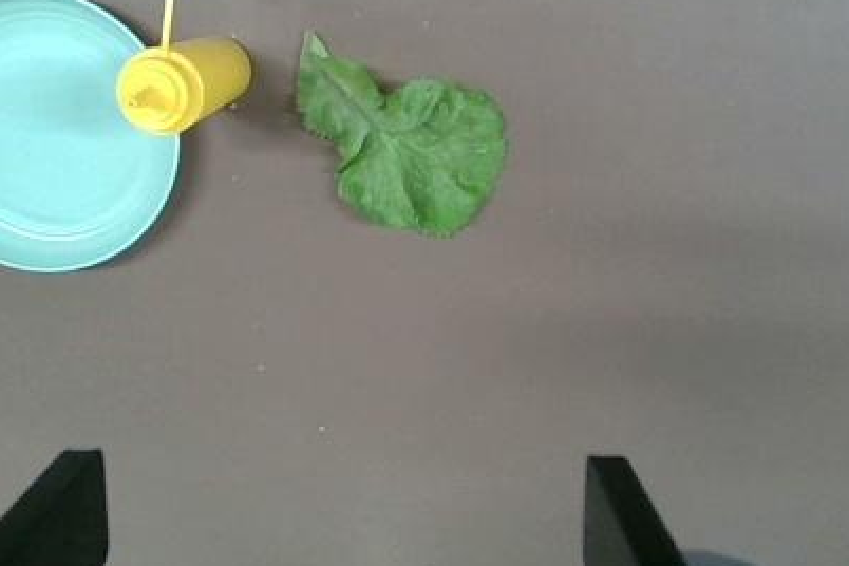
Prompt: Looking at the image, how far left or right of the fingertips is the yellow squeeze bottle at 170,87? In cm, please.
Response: 10.9 centimeters to the left

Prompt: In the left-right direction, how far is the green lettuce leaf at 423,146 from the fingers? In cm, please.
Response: 2.7 centimeters to the right

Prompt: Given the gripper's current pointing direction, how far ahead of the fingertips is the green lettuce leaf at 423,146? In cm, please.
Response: 41.8 centimeters

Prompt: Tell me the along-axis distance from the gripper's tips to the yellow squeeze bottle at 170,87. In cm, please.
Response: 27.2 centimeters

